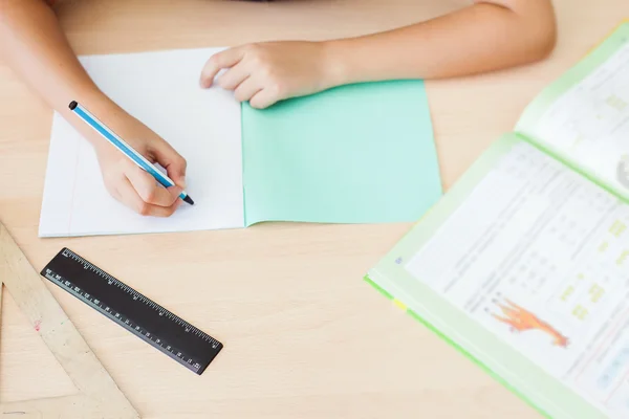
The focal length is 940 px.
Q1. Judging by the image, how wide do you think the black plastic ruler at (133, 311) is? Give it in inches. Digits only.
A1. 1.2

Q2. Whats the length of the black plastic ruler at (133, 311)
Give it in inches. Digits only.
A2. 6.0

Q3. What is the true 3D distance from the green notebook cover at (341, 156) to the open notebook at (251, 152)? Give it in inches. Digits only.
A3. 3.2

